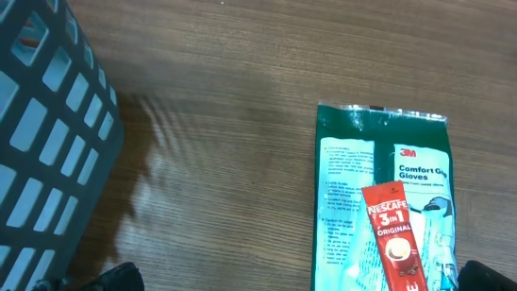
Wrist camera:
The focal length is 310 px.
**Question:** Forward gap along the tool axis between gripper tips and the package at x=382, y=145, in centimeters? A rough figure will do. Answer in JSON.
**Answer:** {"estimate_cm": 20}

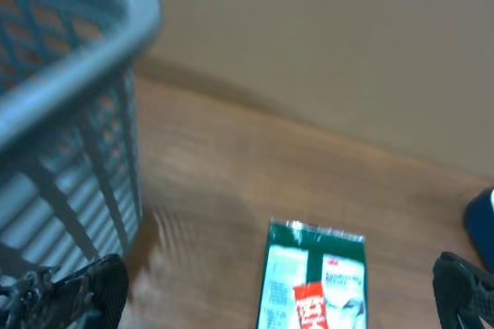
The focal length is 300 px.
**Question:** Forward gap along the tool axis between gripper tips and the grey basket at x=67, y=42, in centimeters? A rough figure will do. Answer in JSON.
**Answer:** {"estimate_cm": 18}

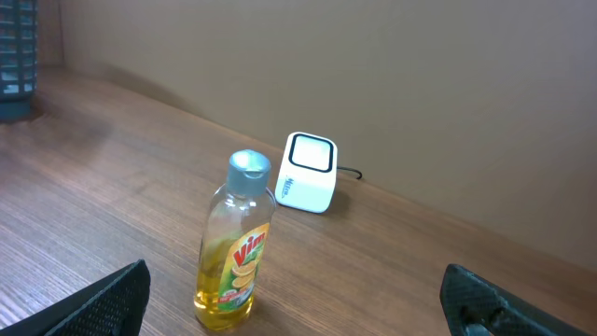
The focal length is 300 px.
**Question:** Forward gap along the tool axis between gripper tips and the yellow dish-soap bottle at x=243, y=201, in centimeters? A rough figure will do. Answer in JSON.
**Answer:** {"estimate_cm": 12}

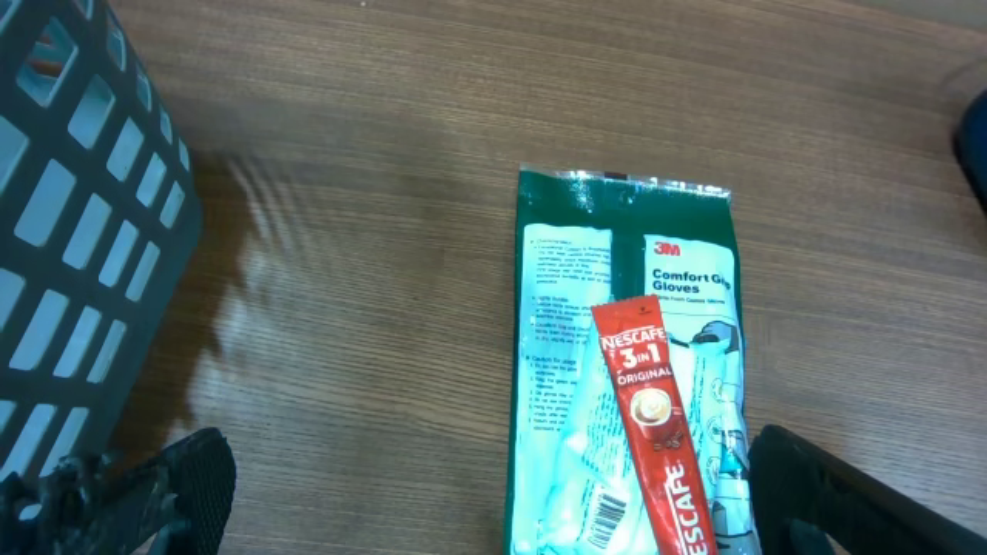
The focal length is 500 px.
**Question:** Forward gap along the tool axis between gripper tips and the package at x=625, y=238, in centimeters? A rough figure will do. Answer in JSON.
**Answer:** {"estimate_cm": 20}

